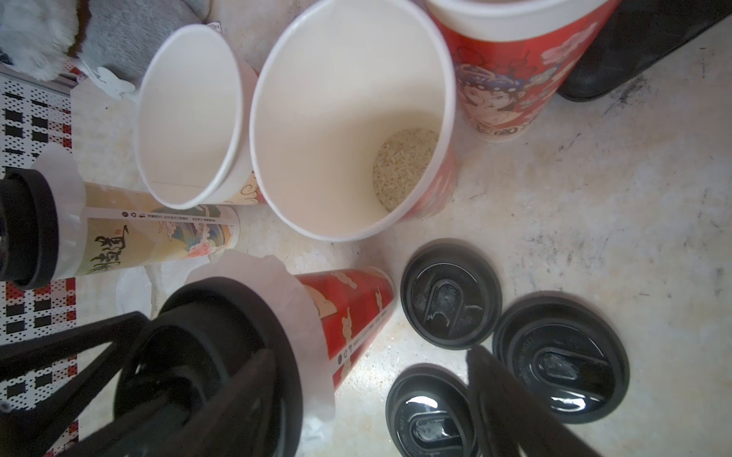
Which horizontal direction in the frame should the gripper slide to line up with the lid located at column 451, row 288?
A: right
B: left
=> A
Measured from the cup, is the lid up or down in the camera frame?
A: down
B: up
=> A
would the lid travel farther from the camera or closer to it on its way to the cup?
A: farther
B: closer
=> B
